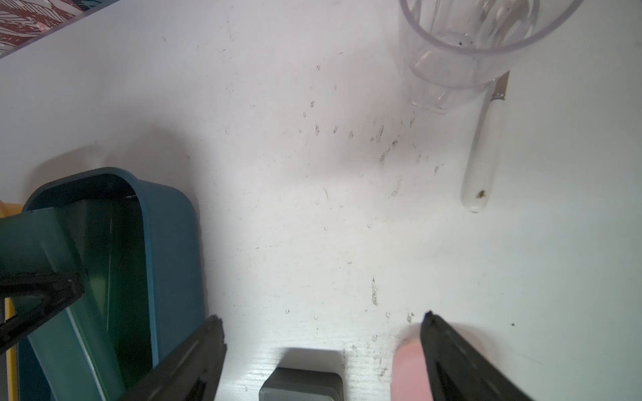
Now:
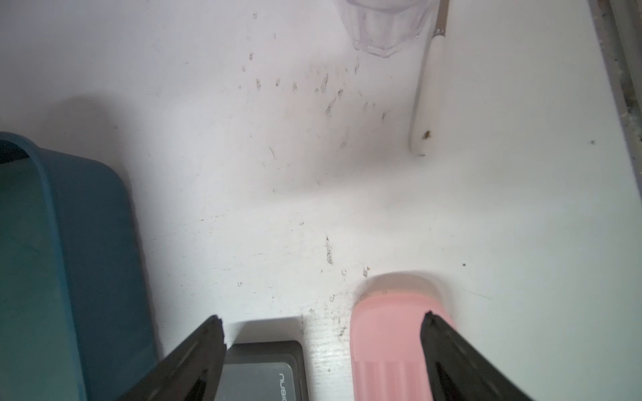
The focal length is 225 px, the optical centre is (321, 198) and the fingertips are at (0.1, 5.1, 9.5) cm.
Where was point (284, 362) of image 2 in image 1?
[328, 395]
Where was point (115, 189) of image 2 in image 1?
[187, 214]
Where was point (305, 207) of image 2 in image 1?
[354, 247]
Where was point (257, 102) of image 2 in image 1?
[315, 146]
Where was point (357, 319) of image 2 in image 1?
[398, 362]
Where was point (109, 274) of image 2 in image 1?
[180, 292]
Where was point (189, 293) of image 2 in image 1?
[240, 314]
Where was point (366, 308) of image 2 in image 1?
[409, 353]
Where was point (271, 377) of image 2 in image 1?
out of view
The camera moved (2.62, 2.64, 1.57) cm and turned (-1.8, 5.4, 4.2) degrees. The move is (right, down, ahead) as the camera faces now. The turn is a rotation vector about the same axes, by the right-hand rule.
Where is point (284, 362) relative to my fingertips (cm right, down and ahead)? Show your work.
In image 1: (328, 395)
Lens distortion: small
Corrected for the turn = (328, 395) rotated by (1.8, -5.4, -4.2) degrees = (321, 382)
Shift in x = 321 - 284 = 37 px
Pixels from centre = 321 - 321 = 0 px
Depth = (focal length * move right - pixels from centre * move ahead) / shift = (225 * 2.62 - 0 * 1.57) / 37 = (589.5 - 0) / 37 = 589.5 / 37 = 15.9 cm
Right of the camera ~ -2.6 cm
Down from the camera ~ 10.8 cm
Offset = (right, down, depth) - fingertips = (-2.6, 10.8, 15.9) - (0.1, 5.1, 9.5) = (-2.7, 5.7, 6.4) cm
Between the fingers? no
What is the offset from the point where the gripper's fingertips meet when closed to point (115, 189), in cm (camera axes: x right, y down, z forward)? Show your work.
In image 1: (187, 214)
Lens distortion: small
Corrected for the turn = (187, 214) rotated by (1.8, -5.4, -4.2) degrees = (158, 219)
Shift in x = 158 - 115 = 43 px
Pixels from centre = 158 - 321 = -163 px
Depth = (focal length * move right - pixels from centre * move ahead) / shift = (225 * 2.62 - (-163) * 1.57) / 43 = (589.5 - (-255.91)) / 43 = 845.41 / 43 = 19.7 cm
Right of the camera = (x - centre x) * depth / focal length = (115 - 321) * 19.7 / 225 = -18.0 cm
Down from the camera = (y - centre y) * depth / focal length = (189 - 198) * 19.7 / 225 = -0.8 cm
Offset = (right, down, depth) - fingertips = (-18.0, -0.8, 19.7) - (0.1, 5.1, 9.5) = (-18.1, -5.9, 10.2) cm
Between the fingers? no
